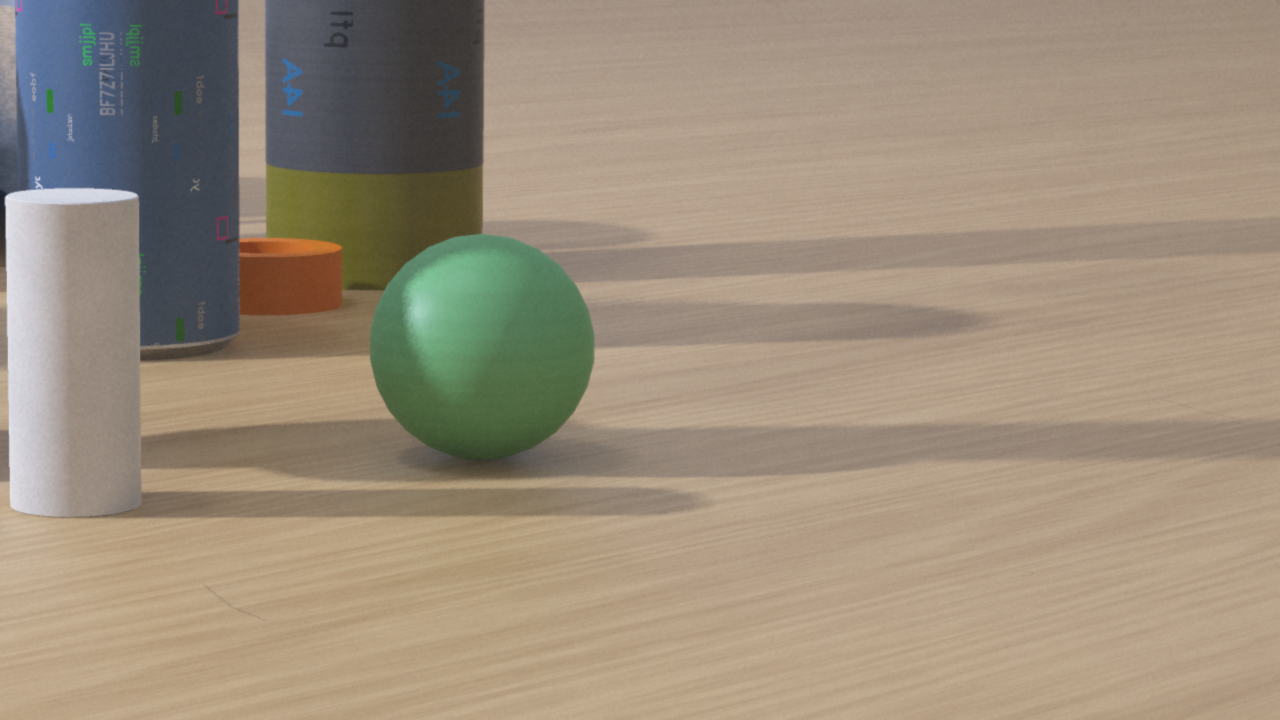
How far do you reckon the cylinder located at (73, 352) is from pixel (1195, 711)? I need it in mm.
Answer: Roughly 283 mm
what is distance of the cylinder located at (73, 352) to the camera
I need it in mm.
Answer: Roughly 772 mm
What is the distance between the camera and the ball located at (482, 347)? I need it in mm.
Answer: Roughly 825 mm
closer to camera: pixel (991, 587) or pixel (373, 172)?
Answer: Pixel (991, 587)
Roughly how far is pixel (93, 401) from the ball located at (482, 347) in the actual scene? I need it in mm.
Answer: Roughly 101 mm
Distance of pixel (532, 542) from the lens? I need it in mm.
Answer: Roughly 759 mm
